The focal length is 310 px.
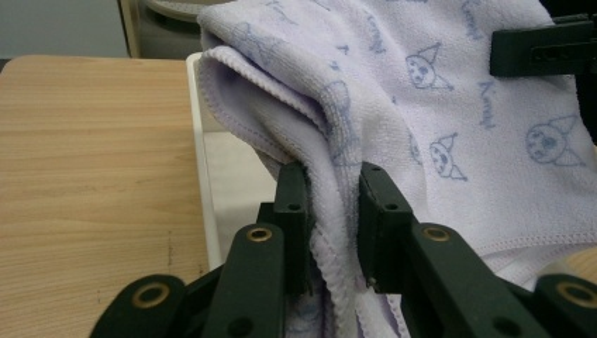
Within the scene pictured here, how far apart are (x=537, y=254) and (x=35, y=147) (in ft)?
1.234

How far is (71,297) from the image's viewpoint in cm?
19.1

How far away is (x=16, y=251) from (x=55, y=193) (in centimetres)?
4.9

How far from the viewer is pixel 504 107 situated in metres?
0.170

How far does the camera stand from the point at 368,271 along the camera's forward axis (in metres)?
0.085

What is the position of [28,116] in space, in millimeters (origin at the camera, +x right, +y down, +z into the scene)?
(-252, -50, 283)

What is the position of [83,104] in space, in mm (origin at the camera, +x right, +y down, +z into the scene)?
(-219, -65, 308)

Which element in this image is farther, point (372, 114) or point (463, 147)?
point (463, 147)

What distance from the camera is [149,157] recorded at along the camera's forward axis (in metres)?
0.281

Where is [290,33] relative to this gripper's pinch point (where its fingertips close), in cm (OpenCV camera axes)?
(-1.3, -6.1, 0.5)

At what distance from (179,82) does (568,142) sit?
1.203ft

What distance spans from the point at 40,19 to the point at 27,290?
120.9cm

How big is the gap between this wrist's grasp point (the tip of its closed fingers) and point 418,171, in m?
0.058

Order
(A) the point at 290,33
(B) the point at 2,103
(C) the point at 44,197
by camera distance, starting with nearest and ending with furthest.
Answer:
(A) the point at 290,33
(C) the point at 44,197
(B) the point at 2,103

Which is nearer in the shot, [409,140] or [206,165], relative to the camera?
[409,140]

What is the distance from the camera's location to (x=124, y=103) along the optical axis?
322mm

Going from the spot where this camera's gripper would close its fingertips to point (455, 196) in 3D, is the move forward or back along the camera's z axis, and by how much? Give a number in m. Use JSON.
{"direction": "forward", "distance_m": 0.056}

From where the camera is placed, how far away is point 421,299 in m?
0.070

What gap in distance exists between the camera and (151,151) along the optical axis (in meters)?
0.285

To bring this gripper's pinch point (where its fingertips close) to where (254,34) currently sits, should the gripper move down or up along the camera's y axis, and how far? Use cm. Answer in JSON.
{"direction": "up", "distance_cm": 5.0}

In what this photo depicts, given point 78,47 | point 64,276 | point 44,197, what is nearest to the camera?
point 64,276

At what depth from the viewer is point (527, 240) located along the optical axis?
0.162m

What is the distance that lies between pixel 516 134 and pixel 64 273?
0.958ft

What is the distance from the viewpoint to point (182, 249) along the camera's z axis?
0.745 ft

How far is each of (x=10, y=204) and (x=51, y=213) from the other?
0.029 meters

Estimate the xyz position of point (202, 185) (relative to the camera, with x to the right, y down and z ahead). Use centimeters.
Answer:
(-5.5, 0.9, 17.5)

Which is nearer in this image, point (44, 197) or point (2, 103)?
point (44, 197)
